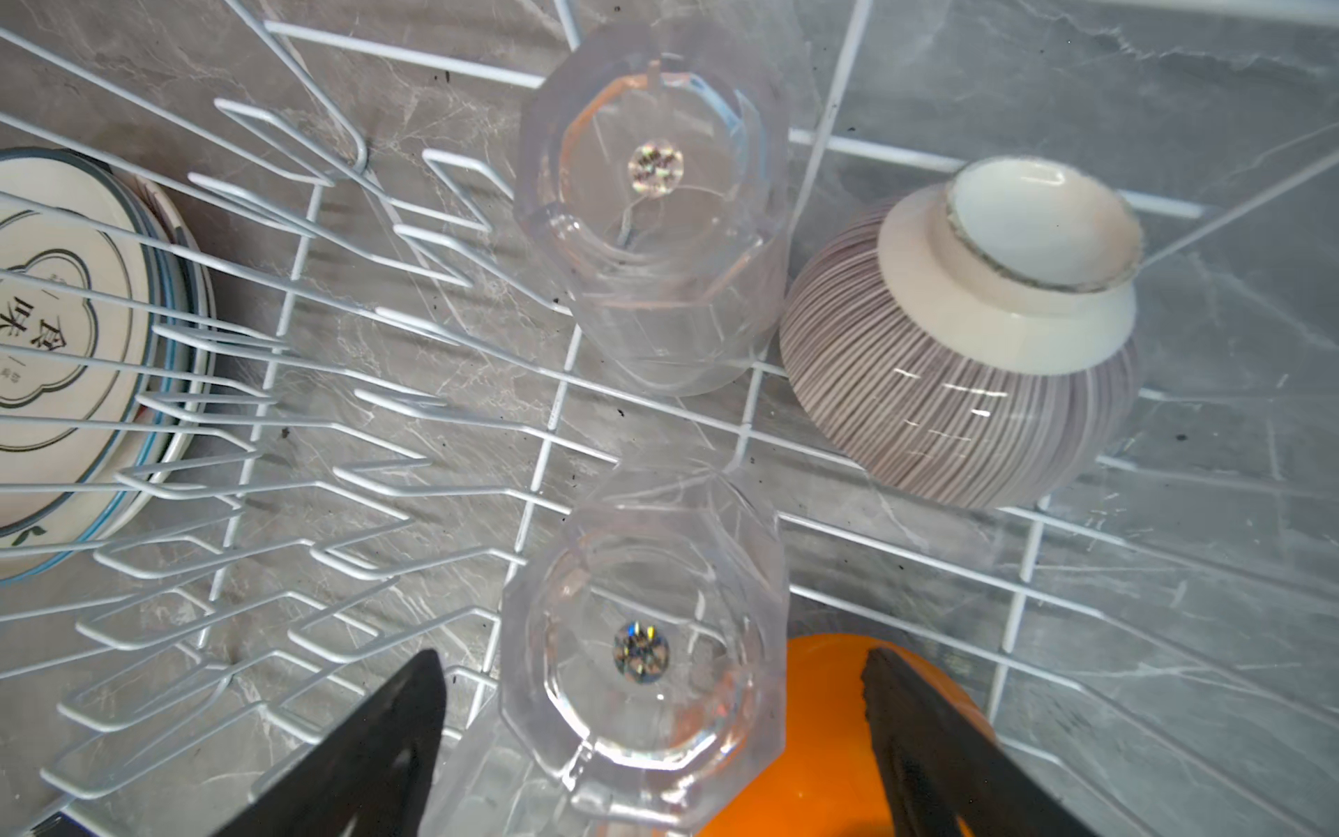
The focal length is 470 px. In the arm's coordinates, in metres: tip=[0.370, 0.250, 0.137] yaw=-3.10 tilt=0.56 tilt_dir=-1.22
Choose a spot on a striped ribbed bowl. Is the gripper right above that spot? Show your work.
Striped ribbed bowl: at (963, 363)
Spot straight below the gripper: (656, 652)
Error right in the picture ≈ 0.080 m
Error up in the picture ≈ 0.063 m
Picture right, in the arm's axes = (cos(yaw), sin(yaw)) = (cos(-3.10), sin(-3.10)) = (-0.999, -0.042)
Picture up, in the arm's axes = (-sin(yaw), cos(yaw)) = (0.042, -0.999)
Move = error right × picture right + error up × picture up = 0.080 × (-0.999, -0.042) + 0.063 × (0.042, -0.999) = (-0.077, -0.066) m
Target = tip + move = (0.370, 0.250) + (-0.077, -0.066) = (0.293, 0.184) m
Length of the move = √((-0.077)² + (-0.066)²) = 0.101 m
Lined up (within 0.02 m)? 0.101 ≥ 0.02, so no
